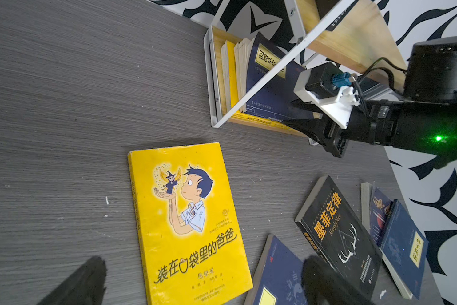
Question: In a depth visualization where nearer surfaces are drawn brighter, which would appear darker, the yellow cartoon book at [192, 246] or the black book at [335, 233]?
A) the yellow cartoon book
B) the black book
Answer: B

Question: In a left-right flipped copy of this picture, which side would the black book at [335, 233] be on relative to the yellow cartoon book at [192, 246], left or right?
A) left
B) right
Answer: A

Question: Starting your eye at the yellow cartoon book at [192, 246] in the image and moving it to the black book at [335, 233], does your gaze move left or right?
A) left
B) right
Answer: B

Question: In a depth visualization where nearer surfaces are drawn brighter, which would appear darker, the black book at [335, 233] or the yellow cartoon book at [192, 246]?
A) the black book
B) the yellow cartoon book
Answer: A

